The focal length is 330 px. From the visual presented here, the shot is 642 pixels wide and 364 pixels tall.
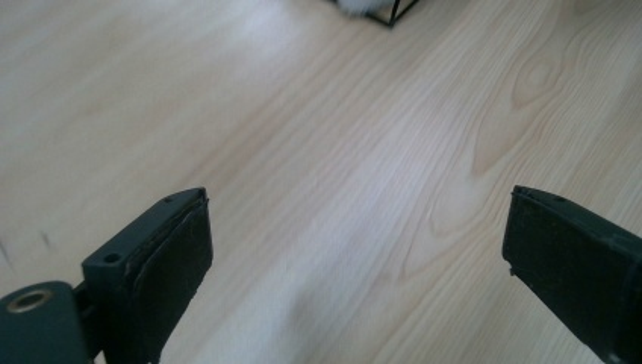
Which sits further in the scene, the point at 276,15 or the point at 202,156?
the point at 276,15

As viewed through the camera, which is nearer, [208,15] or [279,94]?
[279,94]

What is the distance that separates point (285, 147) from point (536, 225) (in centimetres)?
14.2

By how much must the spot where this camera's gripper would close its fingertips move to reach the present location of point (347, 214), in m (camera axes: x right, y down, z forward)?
(0.004, 0.011, 0.064)

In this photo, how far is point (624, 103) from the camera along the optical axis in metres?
0.190

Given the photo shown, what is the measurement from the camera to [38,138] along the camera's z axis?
221 millimetres

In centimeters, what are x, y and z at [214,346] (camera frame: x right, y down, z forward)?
(-5.0, 7.8, 15.3)

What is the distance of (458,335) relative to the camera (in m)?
0.145

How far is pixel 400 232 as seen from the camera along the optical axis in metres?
0.169

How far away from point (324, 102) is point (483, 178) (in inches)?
4.12

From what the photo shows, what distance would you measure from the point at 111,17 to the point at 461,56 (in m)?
0.281

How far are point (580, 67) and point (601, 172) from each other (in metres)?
0.075

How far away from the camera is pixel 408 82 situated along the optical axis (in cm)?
21.2

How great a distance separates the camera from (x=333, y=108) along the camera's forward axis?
0.208m

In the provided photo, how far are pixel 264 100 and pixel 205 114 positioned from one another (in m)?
0.040

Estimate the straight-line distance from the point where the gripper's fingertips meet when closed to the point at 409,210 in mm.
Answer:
72

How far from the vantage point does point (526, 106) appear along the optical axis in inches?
7.70

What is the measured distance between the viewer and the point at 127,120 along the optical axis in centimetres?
22.1

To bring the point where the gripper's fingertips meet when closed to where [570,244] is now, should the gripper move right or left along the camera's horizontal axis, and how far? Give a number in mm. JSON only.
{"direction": "right", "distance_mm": 45}

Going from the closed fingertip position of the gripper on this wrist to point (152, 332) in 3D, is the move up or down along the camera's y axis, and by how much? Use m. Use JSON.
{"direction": "down", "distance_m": 0.024}

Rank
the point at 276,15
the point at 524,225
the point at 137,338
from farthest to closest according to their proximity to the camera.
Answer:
1. the point at 276,15
2. the point at 524,225
3. the point at 137,338

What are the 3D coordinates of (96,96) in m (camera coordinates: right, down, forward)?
(-0.161, -0.061, 0.234)

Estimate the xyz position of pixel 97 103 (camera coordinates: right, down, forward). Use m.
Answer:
(-0.157, -0.055, 0.230)

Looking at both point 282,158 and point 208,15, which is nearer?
point 282,158

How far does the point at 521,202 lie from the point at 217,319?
140 millimetres

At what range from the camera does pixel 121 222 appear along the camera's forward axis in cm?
18.7

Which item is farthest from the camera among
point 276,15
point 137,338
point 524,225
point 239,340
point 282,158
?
point 276,15
